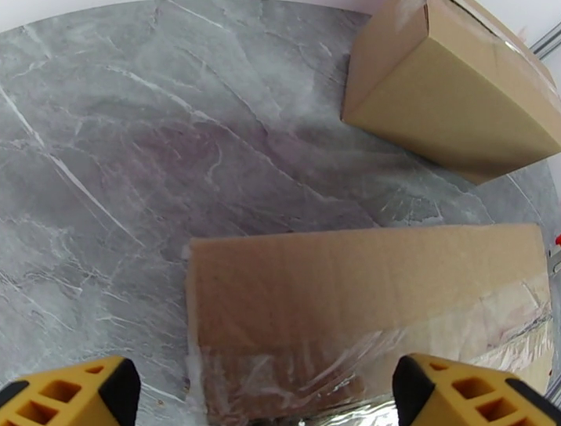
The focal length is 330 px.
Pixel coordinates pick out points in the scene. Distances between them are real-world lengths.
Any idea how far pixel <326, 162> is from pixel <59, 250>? About 267 millimeters
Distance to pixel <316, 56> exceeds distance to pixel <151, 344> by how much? About 132 millimeters
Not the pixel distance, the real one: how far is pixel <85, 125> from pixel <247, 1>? About 262 millimeters
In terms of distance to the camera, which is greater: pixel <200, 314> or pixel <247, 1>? Pixel <247, 1>
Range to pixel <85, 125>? About 265 millimeters
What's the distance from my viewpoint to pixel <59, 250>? About 232 millimeters
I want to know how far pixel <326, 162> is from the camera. About 330 millimeters
